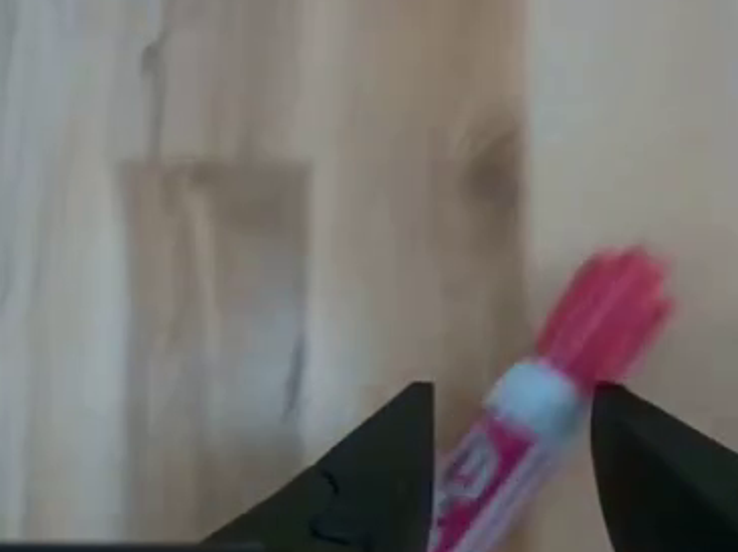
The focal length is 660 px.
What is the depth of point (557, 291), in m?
0.131
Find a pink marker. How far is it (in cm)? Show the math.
Pixel: (611, 309)
Endpoints: (485, 415), (552, 466)
Apparent size = sqrt((552 - 485)^2 + (466 - 415)^2) = 84 px
Actual size ≈ 1.6 cm
Depth = focal length * actual size / apparent size = 660 * 1.6 / 84 = 12.6 cm
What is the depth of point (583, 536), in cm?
12.5
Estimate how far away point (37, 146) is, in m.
0.135
